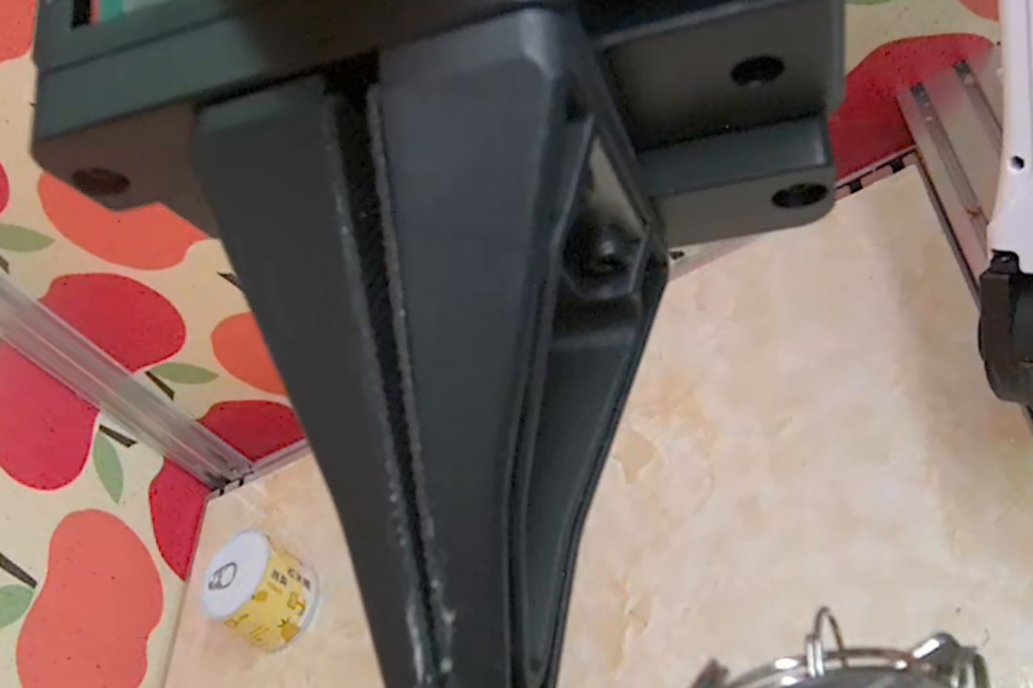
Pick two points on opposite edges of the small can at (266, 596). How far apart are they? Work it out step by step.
Actual size: about 9.5 cm
Edge pixels: (213, 558), (308, 626)
Size in pixels = sqrt((308 - 213)^2 + (626 - 558)^2) = 117 px
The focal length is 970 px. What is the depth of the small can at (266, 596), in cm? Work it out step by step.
Depth = focal length * actual size / size in pixels = 970 * 9.5 / 117 = 78.8 cm
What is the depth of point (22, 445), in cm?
89.8
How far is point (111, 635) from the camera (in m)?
0.896
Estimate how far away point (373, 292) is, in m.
0.111
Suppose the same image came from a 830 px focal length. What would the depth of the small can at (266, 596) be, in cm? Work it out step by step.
Depth = focal length * actual size / size in pixels = 830 * 9.5 / 117 = 67.4 cm
